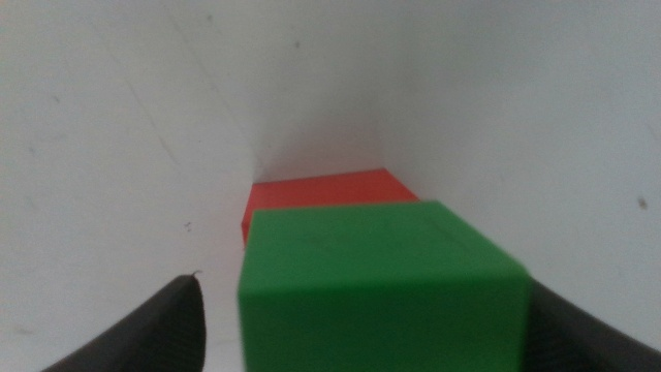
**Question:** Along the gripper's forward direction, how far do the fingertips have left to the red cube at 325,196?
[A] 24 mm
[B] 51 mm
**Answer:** [B]

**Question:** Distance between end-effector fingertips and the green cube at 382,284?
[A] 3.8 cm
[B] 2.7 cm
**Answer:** [A]

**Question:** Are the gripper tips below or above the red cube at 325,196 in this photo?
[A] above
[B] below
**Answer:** [B]

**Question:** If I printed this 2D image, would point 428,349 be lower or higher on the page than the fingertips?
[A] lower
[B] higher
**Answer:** [A]

